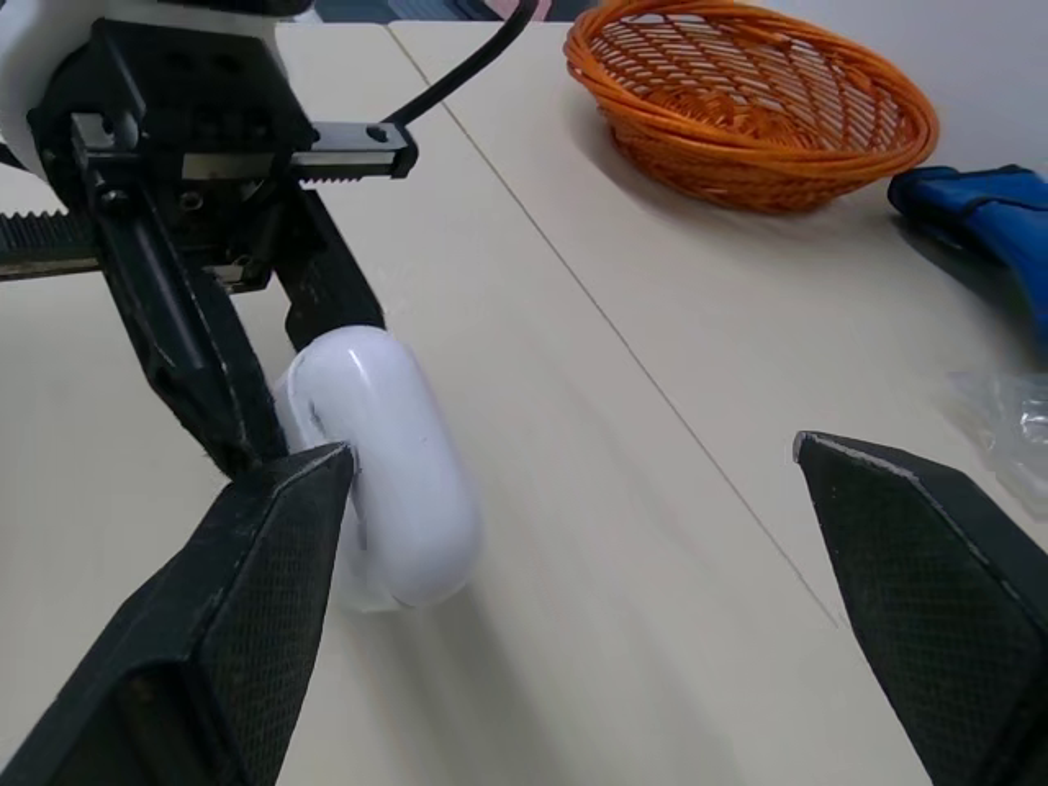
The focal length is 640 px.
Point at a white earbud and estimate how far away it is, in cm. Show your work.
Pixel: (354, 388)
Opposite edges: (335, 330), (425, 604)
Size in the image = √((425 - 335)² + (604 - 330)²) = 288 px
Actual size ≈ 5.5 cm
Distance from the camera = focal length · actual size / size in the image = 640 · 5.5 / 288 = 12.2 cm
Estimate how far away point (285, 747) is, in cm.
7.3
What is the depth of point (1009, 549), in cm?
6.5
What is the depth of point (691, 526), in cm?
28.6
